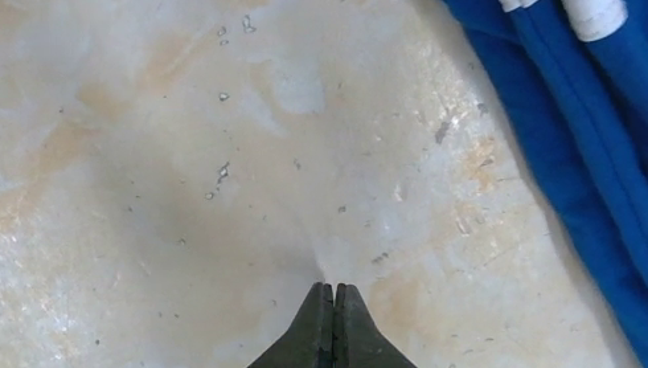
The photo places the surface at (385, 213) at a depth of 16.1 cm.
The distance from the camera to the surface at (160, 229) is 15.3 cm.
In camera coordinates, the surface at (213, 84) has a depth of 15.0 cm.
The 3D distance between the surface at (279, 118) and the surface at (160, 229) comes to 4.4 cm.
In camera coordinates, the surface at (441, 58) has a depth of 15.6 cm.
